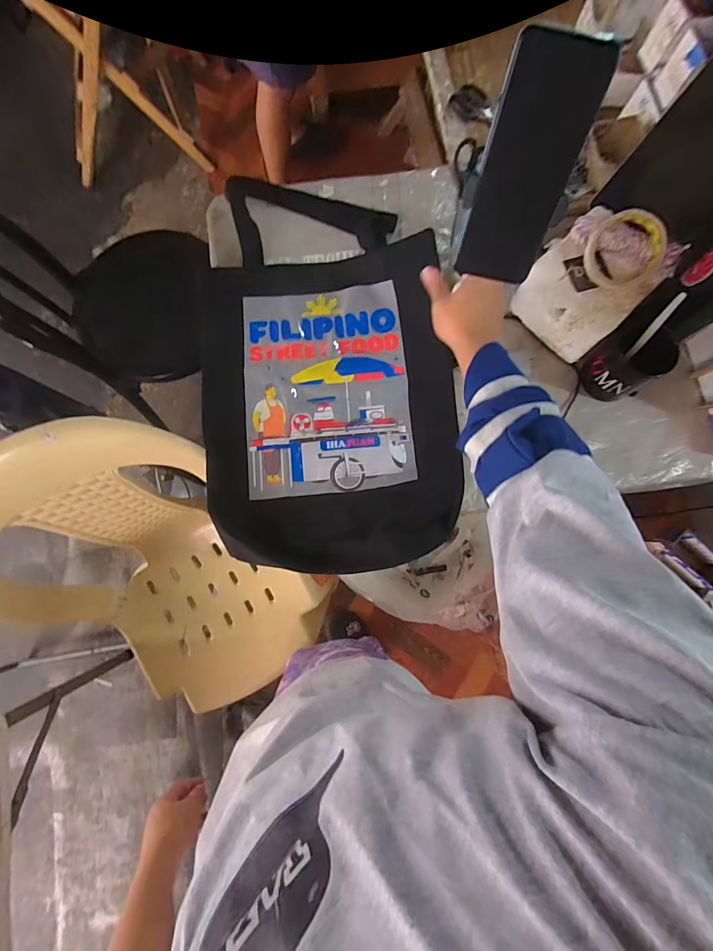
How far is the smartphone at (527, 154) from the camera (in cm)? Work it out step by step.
Opposite edges: (572, 30), (498, 281)
True size across the line of sight ≈ 22.2 cm
Size in pixels = √((572 - 498)² + (281 - 30)²) = 262 px
Focal length ≈ 400 px
Distance = focal length × true size / size in pixels = 400 × 22.2 / 262 = 33.9 cm
